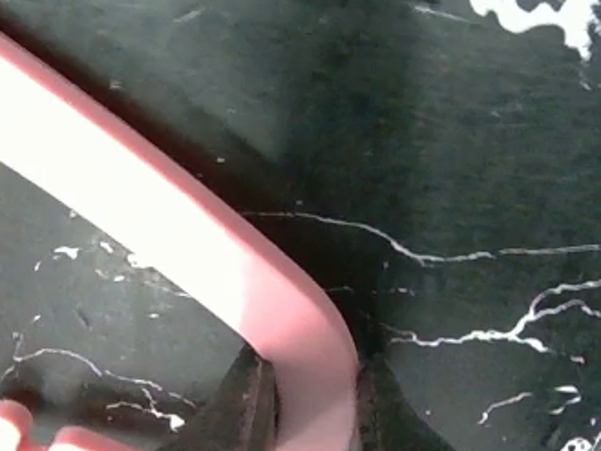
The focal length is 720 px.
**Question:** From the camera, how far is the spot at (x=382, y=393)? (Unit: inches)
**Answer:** 4.8 in

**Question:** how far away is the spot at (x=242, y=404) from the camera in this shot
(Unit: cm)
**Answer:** 12.2 cm

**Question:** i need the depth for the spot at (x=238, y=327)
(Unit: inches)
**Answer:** 5.2 in

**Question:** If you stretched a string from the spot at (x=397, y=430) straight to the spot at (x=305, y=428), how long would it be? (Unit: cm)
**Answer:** 4.4 cm

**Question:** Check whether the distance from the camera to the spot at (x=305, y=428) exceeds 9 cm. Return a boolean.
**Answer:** true

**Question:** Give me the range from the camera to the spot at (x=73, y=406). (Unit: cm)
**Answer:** 15.8 cm

